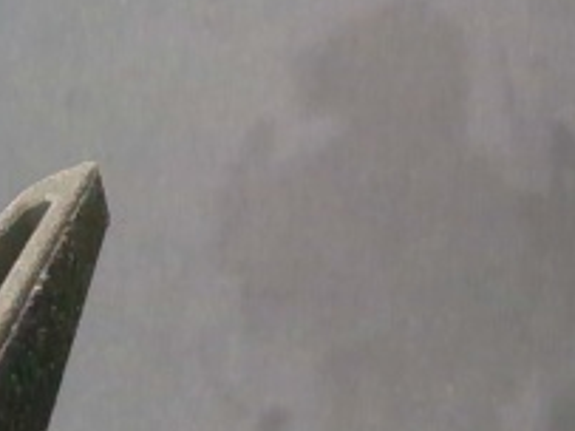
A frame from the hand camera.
Find the real distance, not the image one, between point x=253, y=151 and point x=352, y=353. Use centimetres. Return JSON.
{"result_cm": 8}
Measure point x=494, y=248 to point x=542, y=83, straight line. Use centimetres. Return JSON.
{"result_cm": 6}
Along the viewing direction, how far away is point x=253, y=151, in centimetres? Return JSON.
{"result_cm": 33}
distance from camera to point x=446, y=222, in centimetres? Return JSON.
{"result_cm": 31}
Give me the depth of point x=542, y=83. Use centimetres. Return JSON.
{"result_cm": 32}
Quick check: how far is point x=157, y=409 from point x=446, y=222, in centimetres? Return JSON.
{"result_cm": 12}
